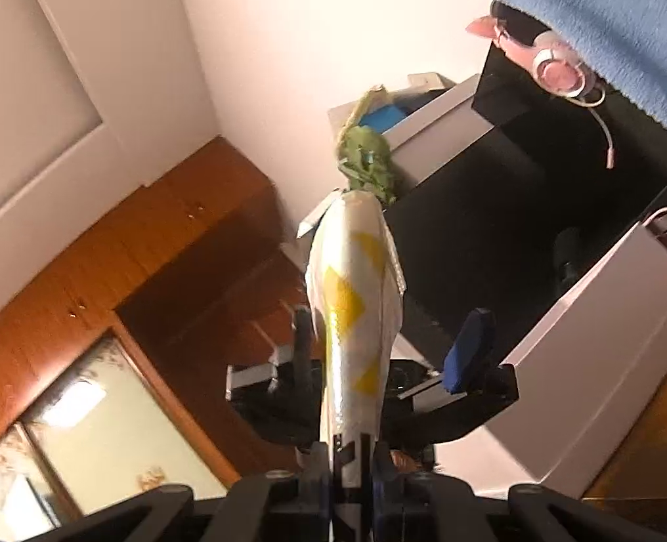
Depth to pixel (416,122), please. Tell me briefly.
Pixel (416,122) lies at roughly 858 mm from the camera.
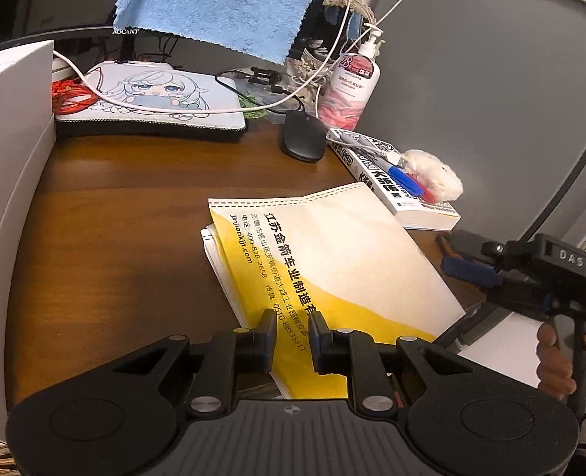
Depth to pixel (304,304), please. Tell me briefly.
Pixel (304,304) lies at roughly 174 mm from the camera.
